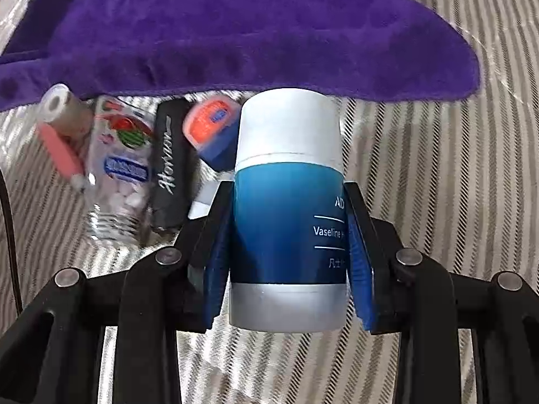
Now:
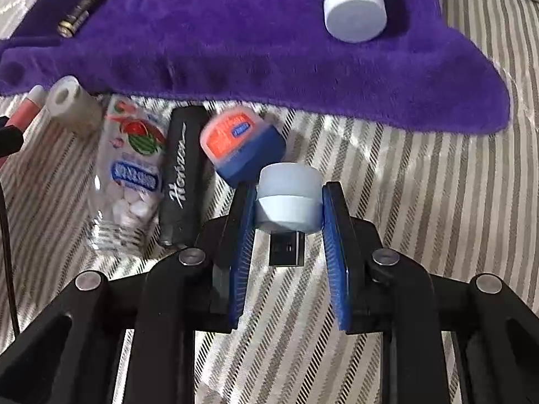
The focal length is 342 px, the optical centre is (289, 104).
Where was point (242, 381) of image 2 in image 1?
[241, 355]
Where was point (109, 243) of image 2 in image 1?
[107, 233]
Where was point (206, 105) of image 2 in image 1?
[187, 97]
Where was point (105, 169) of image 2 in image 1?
[98, 165]
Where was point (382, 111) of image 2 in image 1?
[351, 86]
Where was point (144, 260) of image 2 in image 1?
[142, 248]
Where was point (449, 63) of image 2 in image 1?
[411, 34]
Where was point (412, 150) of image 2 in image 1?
[384, 121]
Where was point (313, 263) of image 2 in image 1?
hidden
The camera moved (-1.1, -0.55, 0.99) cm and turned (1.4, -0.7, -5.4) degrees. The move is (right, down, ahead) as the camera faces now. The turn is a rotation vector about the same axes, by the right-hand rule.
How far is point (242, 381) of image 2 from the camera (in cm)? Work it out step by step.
Same point in image 1: (241, 355)
Lens distortion: too large to triangulate
Depth by eye ≈ 11.4 cm
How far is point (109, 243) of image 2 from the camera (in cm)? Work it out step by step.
Same point in image 1: (107, 233)
Lens distortion: too large to triangulate
Depth by eye ≈ 13.1 cm
